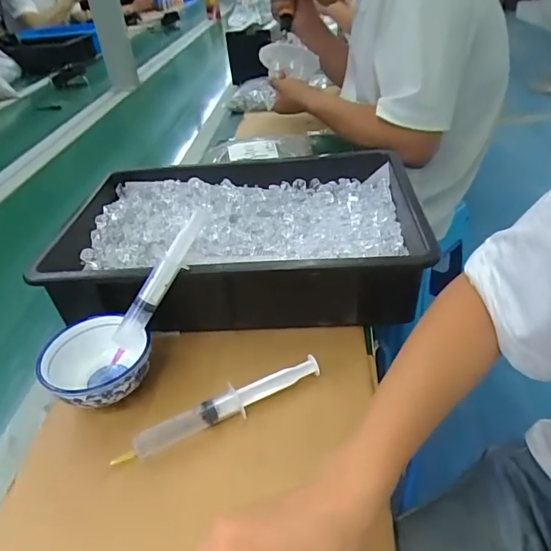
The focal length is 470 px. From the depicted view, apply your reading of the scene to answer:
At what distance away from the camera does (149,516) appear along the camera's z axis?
345 millimetres

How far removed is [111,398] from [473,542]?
0.34 meters

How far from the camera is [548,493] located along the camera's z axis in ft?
1.37

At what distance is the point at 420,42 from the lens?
2.349 feet

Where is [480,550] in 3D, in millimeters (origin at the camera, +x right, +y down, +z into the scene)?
(175, 235, 401)

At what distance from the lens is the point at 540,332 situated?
0.31m

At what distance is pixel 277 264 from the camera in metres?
0.45

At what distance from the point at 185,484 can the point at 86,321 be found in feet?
0.65

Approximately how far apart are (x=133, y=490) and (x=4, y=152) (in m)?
1.59

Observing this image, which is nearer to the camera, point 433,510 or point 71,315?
point 433,510

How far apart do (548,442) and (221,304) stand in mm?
344

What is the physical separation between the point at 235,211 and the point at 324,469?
0.43 metres

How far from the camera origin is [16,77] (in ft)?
7.19

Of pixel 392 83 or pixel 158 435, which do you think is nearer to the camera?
pixel 158 435

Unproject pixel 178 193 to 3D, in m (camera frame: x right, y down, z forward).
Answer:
(-0.141, -0.119, 0.683)

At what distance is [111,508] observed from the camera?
0.35 meters

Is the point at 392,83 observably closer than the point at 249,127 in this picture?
Yes

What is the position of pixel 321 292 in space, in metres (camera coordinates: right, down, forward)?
(0.046, 0.017, 0.471)

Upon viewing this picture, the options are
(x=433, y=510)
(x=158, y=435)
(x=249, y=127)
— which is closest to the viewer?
(x=158, y=435)

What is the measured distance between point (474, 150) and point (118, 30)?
1.42 m

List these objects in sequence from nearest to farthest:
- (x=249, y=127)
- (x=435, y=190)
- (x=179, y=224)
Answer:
(x=179, y=224) < (x=435, y=190) < (x=249, y=127)

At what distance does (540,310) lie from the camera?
301 millimetres

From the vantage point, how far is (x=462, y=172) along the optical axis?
94.7 centimetres
